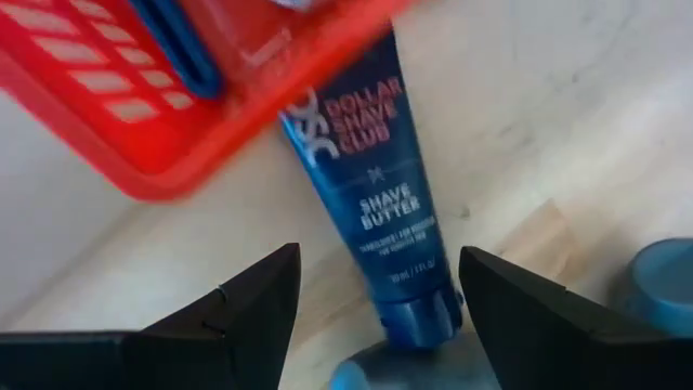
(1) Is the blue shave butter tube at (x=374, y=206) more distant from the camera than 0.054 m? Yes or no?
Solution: Yes
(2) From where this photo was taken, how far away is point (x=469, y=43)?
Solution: 0.121 m
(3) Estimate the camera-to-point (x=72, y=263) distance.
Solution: 0.113 m
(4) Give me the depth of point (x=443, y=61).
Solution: 0.121 m
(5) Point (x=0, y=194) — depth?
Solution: 0.104 m
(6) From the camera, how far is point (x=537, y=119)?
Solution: 0.133 m
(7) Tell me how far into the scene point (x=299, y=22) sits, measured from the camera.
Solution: 0.104 m
